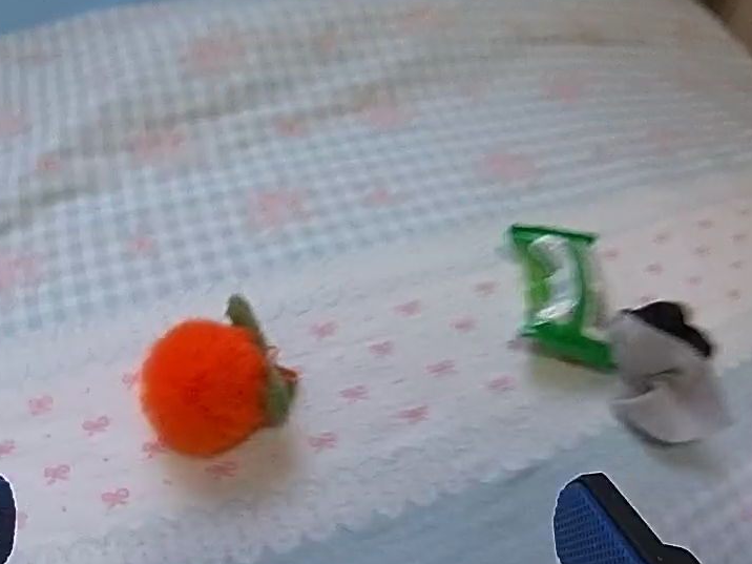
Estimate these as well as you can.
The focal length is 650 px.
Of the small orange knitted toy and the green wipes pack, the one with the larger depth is the green wipes pack.
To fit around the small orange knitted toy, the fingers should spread 3.1 inches.
